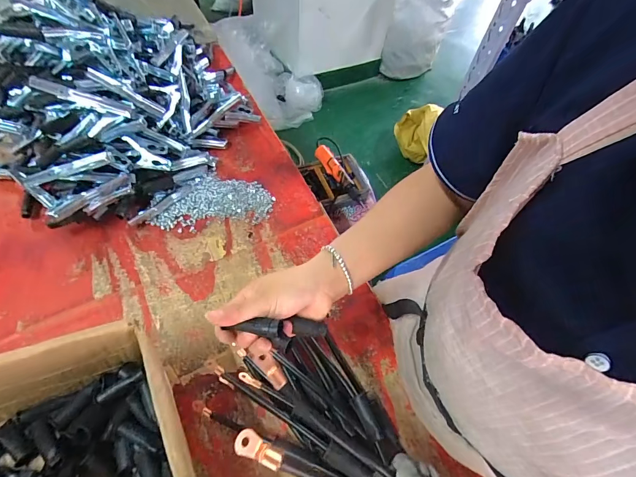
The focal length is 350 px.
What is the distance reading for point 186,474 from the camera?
0.337 m

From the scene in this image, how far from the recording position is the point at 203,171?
749 mm

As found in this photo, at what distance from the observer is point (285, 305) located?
33.6 centimetres

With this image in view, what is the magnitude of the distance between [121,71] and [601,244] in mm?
739

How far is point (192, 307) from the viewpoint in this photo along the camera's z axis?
594 millimetres

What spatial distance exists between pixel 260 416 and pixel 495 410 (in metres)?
0.364

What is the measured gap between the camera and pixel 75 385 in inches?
17.96

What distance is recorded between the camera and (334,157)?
3.812 feet

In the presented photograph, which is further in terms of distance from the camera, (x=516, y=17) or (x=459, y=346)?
(x=516, y=17)

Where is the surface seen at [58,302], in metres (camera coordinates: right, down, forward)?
(-0.447, 0.111, 0.595)

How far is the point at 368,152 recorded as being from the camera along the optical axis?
2035mm

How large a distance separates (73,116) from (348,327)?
0.622 meters

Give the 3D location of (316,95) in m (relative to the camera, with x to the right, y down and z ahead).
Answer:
(-0.009, -0.927, 2.237)

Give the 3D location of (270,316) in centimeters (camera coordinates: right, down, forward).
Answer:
(-4.6, 7.6, 33.6)

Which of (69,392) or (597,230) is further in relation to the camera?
(69,392)

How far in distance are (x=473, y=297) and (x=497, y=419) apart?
105 millimetres

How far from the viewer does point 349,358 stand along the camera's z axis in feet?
1.856

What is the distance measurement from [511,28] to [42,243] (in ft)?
4.747

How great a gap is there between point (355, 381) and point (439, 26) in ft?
8.352

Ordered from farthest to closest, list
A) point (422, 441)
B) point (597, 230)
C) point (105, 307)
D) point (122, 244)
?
point (122, 244), point (105, 307), point (422, 441), point (597, 230)

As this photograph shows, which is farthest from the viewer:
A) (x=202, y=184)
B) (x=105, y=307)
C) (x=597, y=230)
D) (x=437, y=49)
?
(x=437, y=49)

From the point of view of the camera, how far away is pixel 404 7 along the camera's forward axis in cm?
209.5

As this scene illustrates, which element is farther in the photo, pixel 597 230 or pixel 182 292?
pixel 182 292
